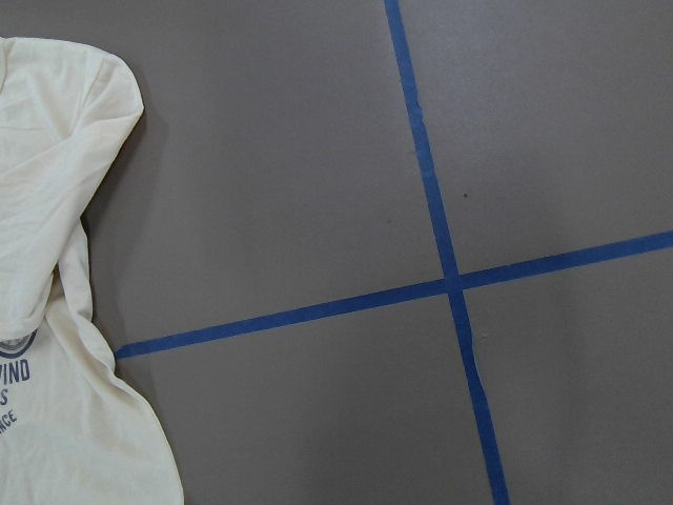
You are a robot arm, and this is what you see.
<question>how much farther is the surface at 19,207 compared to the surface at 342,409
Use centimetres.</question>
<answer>~7.8cm</answer>
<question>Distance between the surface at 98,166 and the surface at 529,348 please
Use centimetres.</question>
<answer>~34.3cm</answer>
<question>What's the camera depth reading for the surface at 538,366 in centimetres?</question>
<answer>~31.0cm</answer>
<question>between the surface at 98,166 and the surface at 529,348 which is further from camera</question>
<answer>the surface at 98,166</answer>
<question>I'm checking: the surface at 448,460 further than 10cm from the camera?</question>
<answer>yep</answer>
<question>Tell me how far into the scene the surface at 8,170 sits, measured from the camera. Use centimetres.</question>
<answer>~42.1cm</answer>
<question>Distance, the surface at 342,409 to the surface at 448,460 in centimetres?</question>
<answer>~7.6cm</answer>
